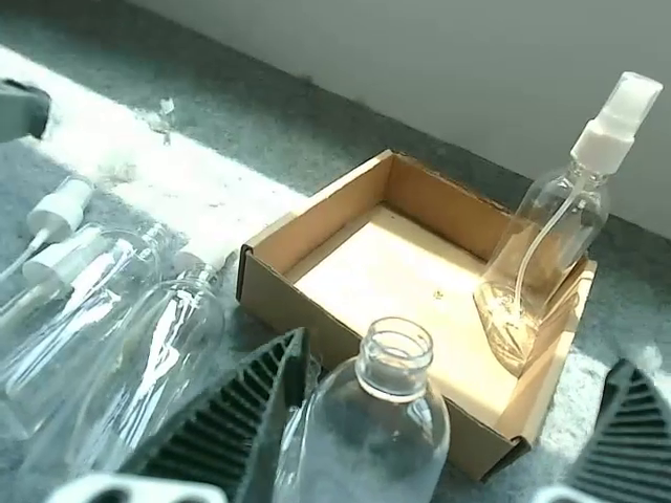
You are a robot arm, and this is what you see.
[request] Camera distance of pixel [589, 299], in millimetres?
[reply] Seen from the camera, pixel [589, 299] lies at a depth of 328 millimetres.
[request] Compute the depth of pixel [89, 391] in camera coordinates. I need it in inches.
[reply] The range from the camera to pixel [89, 391] is 8.0 inches.
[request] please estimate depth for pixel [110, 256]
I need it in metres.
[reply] The distance from the camera to pixel [110, 256] is 0.244 metres.
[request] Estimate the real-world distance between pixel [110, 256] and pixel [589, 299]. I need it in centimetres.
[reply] In the real scene, pixel [110, 256] and pixel [589, 299] are separated by 30.3 centimetres, point to point.
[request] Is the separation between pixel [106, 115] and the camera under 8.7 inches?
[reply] no
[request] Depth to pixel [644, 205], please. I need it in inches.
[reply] Pixel [644, 205] has a depth from the camera of 16.1 inches.
